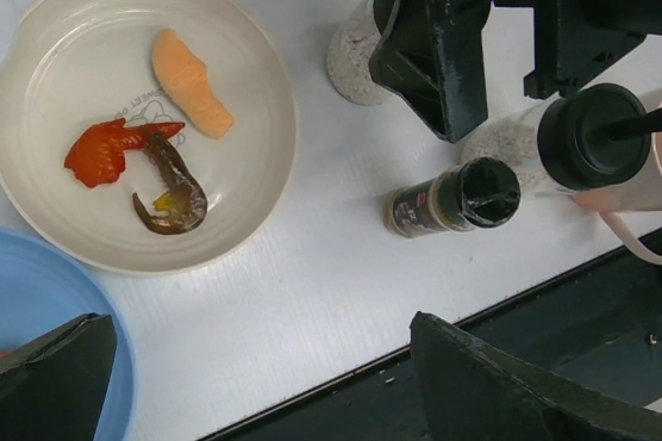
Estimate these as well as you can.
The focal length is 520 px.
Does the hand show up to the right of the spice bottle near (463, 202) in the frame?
no

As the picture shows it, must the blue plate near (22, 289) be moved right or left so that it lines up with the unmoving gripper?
right

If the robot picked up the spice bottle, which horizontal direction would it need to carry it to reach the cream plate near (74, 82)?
left

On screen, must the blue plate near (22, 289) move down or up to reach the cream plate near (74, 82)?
up

